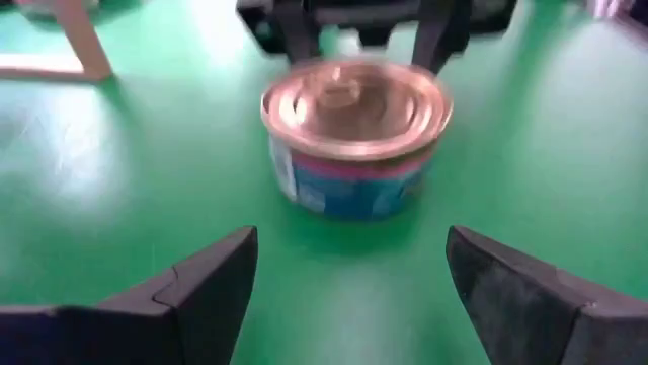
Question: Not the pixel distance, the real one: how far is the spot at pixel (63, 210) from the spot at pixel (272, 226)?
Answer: about 109mm

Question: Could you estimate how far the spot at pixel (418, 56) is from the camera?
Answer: about 202mm

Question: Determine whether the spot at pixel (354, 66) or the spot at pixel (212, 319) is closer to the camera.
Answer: the spot at pixel (212, 319)

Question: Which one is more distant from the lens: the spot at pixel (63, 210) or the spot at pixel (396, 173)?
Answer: the spot at pixel (63, 210)

